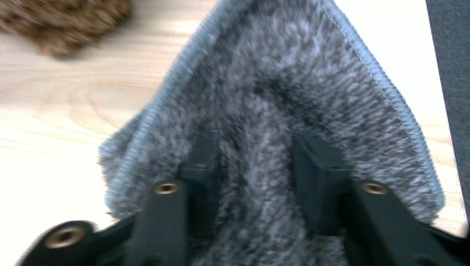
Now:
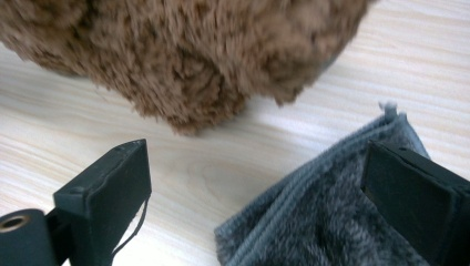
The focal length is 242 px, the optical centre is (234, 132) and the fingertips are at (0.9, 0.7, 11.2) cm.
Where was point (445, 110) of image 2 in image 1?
out of view
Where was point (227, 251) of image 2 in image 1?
[114, 171]
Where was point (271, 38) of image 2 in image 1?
out of view
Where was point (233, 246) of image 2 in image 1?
[118, 162]
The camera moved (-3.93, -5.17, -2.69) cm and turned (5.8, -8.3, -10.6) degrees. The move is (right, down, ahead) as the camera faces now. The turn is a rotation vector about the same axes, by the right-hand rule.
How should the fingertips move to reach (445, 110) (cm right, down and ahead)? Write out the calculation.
Match in image 1: out of view, so can't triangulate
Depth ≈ 19.2 cm
Right of the camera ≈ 16.9 cm
Down from the camera ≈ -1.8 cm
From the fingertips = (right, down, depth) − fingertips = (16.9, -1.8, 19.2) − (0.9, 0.7, 11.2) = (16.0, -2.5, 8.0) cm
Would the fingertips close on that exact spot? no
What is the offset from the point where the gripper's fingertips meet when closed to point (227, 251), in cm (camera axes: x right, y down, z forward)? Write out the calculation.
Match in image 1: (114, 171)
Lens distortion: small
Corrected for the turn = (114, 171) rotated by (-5.8, 8.3, 10.6) degrees = (146, 175)
Disparity in x = 146 − 227 = -81 px
Pixels from centre = 146 − 234 = -88 px
Depth = (focal length × move right − pixels from centre × move ahead) ÷ disparity = (242 × (-3.93) − (-88) × (-2.69)) ÷ (-81) = (-951.06 − 236.72) ÷ (-81) = -1187.78 ÷ (-81) = 14.7 cm
Right of the camera = (x − centre x) × depth ÷ focal length = (227 − 234) × 14.7 ÷ 242 = -0.4 cm
Down from the camera = (y − centre y) × depth ÷ focal length = (251 − 132) × 14.7 ÷ 242 = 7.2 cm
From the fingertips = (right, down, depth) − fingertips = (-0.4, 7.2, 14.7) − (0.9, 0.7, 11.2) = (-1.3, 6.5, 3.5) cm
Would the fingertips close on that exact spot? no
